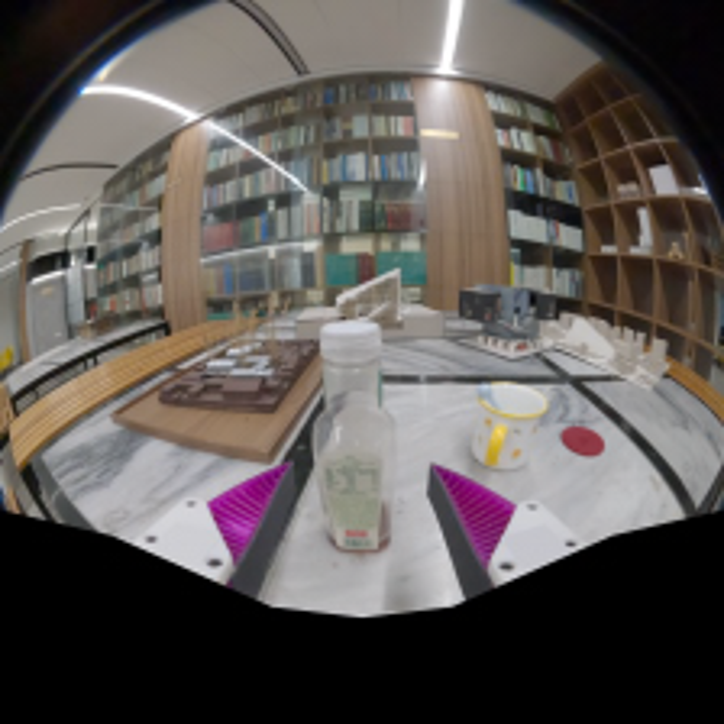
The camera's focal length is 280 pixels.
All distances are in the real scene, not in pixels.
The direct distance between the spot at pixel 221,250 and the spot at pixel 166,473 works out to 277.4 cm.
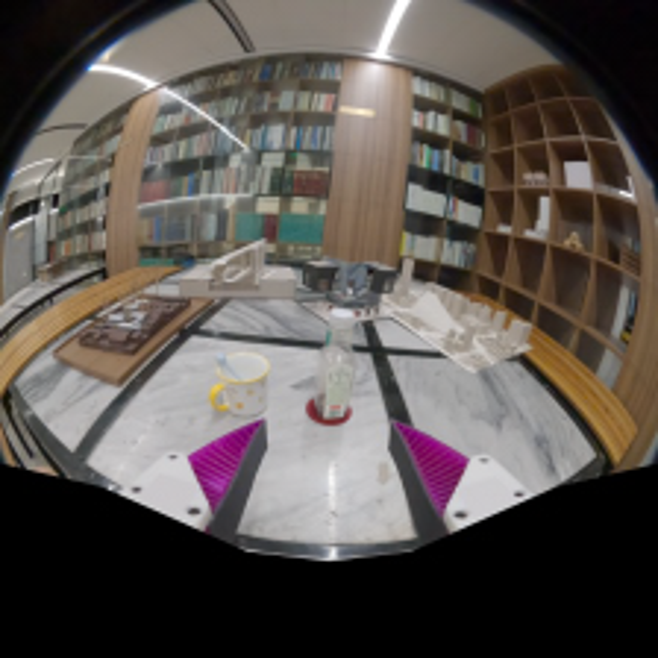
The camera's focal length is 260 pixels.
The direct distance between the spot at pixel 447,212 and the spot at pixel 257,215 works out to 196.7 cm.
